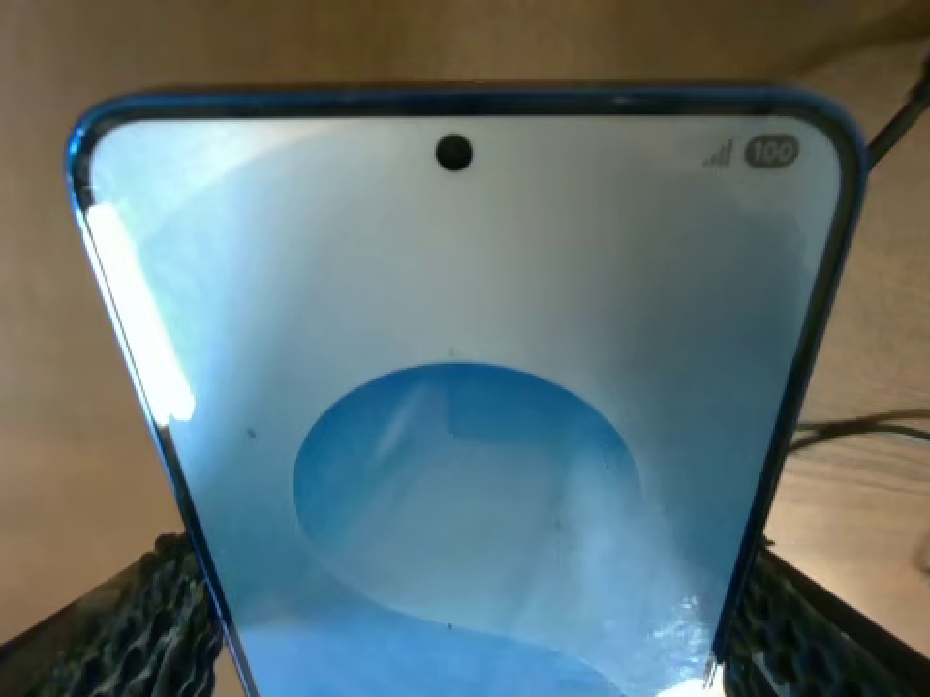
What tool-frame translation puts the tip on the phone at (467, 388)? left: 1mm, up: 37mm, back: 9mm
